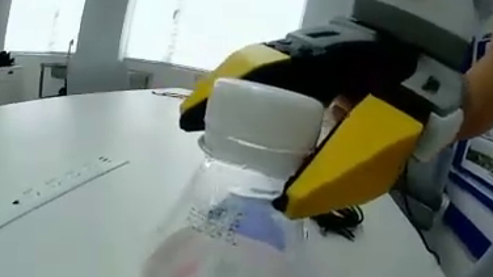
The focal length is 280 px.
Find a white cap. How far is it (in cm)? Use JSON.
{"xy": [258, 118], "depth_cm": 6.7}
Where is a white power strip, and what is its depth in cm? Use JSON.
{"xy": [46, 194], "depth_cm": 30.7}
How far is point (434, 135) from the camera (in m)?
0.076
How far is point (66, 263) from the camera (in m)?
0.215
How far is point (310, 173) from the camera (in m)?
0.067
